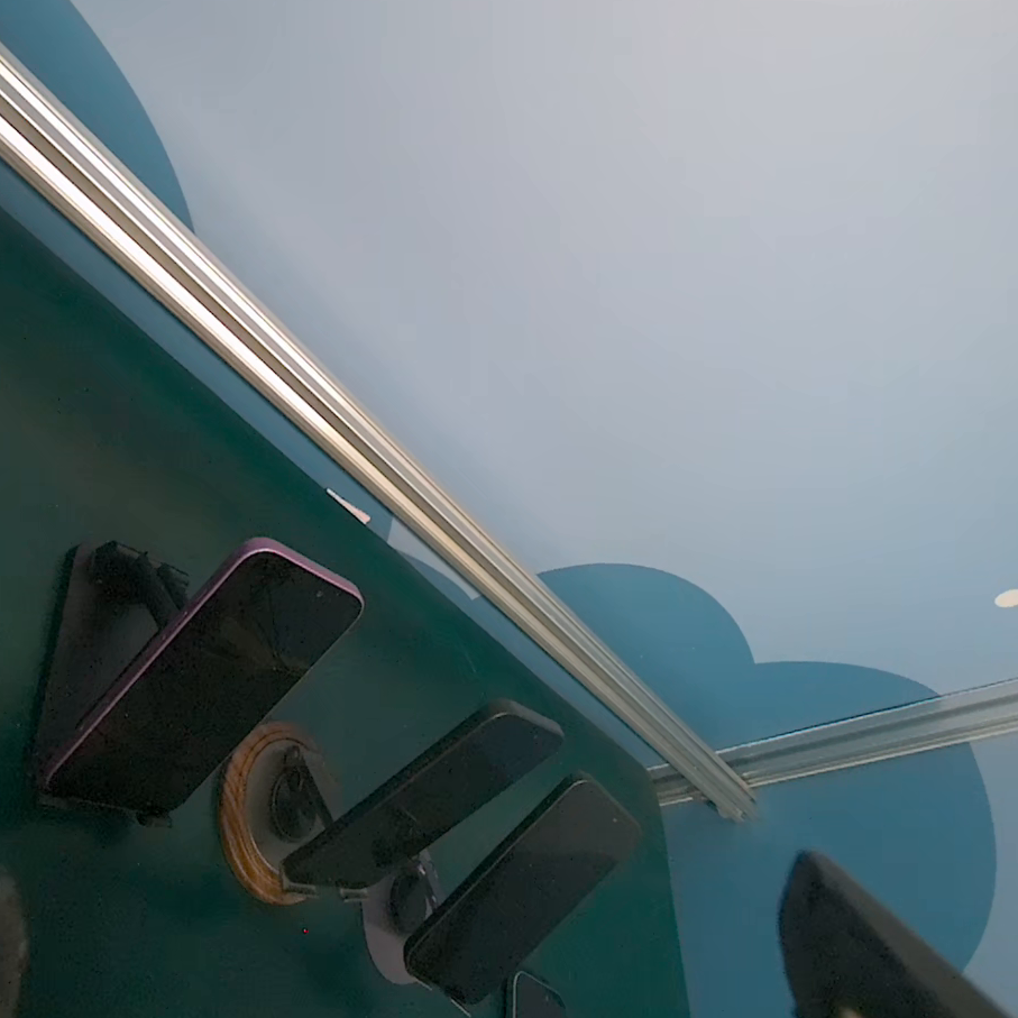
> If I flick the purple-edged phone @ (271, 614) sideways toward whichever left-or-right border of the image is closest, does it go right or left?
Left
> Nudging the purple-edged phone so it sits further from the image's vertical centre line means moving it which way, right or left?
Left
